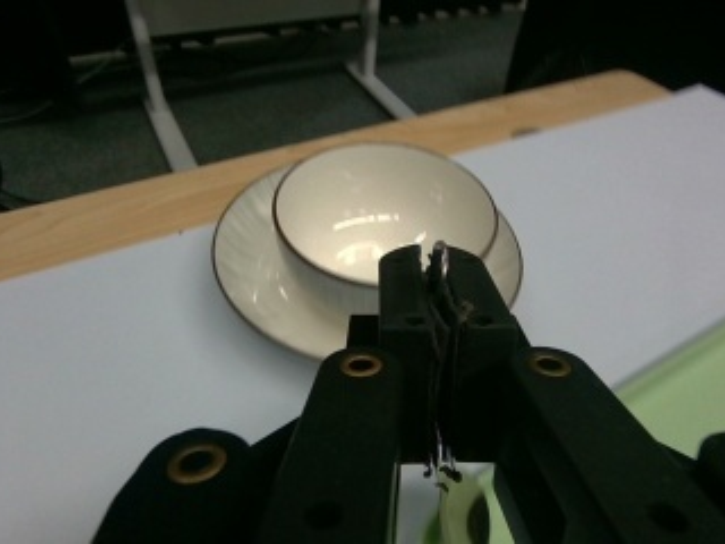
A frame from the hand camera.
Q1. Is pixel [544, 75] more distant from the camera than 400 cm? Answer in JSON.
A1. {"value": false}

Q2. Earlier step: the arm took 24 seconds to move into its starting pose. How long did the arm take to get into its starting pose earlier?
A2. It took 24 seconds.

Q3. Not the pixel distance, the real one: how far is the white bowl located at [384, 216] from pixel [544, 75] (centimetres)? Answer in JSON.
A3. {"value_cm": 139.9}

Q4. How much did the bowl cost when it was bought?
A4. I can't tell the bowl's price from a photo.

Q5. What's the range from the camera to the white bowl located at [384, 216] (centimetres)? Answer in JSON.
A5. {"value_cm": 29.8}

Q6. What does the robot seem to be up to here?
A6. It seems to be handling dishes on a table, though the exact goal isn't clear.

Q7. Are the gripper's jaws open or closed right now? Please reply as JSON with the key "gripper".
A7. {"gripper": "closed"}

